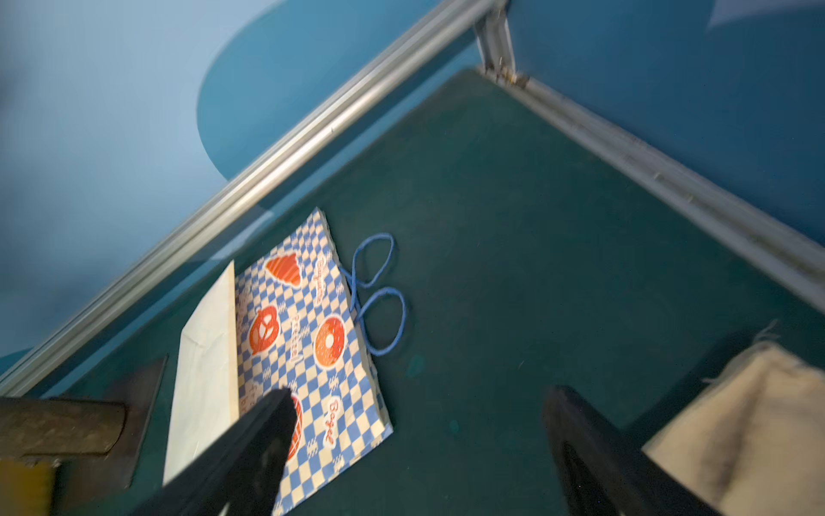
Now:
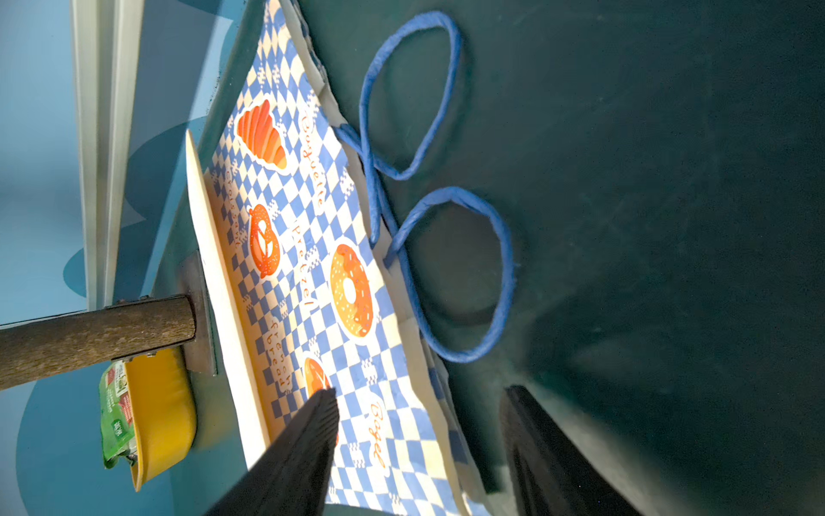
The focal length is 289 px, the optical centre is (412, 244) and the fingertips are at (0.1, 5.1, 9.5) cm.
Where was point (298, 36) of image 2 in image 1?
[326, 229]
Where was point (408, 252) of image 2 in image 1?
[364, 318]
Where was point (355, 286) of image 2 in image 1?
[334, 336]
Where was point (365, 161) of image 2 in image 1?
[352, 280]
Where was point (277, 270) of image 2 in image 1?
[271, 345]
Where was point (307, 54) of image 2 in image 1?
[328, 237]
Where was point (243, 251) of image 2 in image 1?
[241, 339]
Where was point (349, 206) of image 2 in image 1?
[339, 298]
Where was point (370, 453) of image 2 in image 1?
[324, 439]
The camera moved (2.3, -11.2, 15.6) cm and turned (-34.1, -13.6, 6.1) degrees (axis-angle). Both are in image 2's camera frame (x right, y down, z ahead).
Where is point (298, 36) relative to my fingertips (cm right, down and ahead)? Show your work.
Same point in image 1: (326, 229)
Lens distortion: small
Without the rotation = (326, 229) rotated by (34.1, 13.6, -6.1) degrees = (376, 40)
Parallax in x = 376 - 298 = 78 px
Pixels from centre = 376 - 412 = -36 px
Depth = (focal length × move right - pixels from centre × move ahead) / parallax = (289 × 2.3 - (-36) × 15.6) / 78 = (664.7 - (-561.6)) / 78 = 1226.3 / 78 = 15.7 cm
Right of the camera ≈ -6.3 cm
Down from the camera ≈ -10.5 cm
From the fingertips = (right, down, depth) - fingertips = (-6.3, -10.5, 15.7) - (0.1, 5.1, 9.5) = (-6.4, -15.6, 6.2) cm
Between the fingers? no
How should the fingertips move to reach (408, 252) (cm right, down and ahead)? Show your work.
Same point in image 1: (364, 318)
Lens distortion: small, but non-square pixels can throw off triangulation
Estimated depth ≈ 12.9 cm
Right of the camera = (x - centre x) × depth / focal length = (408 - 412) × 12.9 / 289 = -0.2 cm
Down from the camera = (y - centre y) × depth / focal length = (252 - 244) × 12.9 / 289 = 0.4 cm
From the fingertips = (right, down, depth) - fingertips = (-0.2, 0.4, 12.9) - (0.1, 5.1, 9.5) = (-0.3, -4.7, 3.4) cm
Between the fingers? no
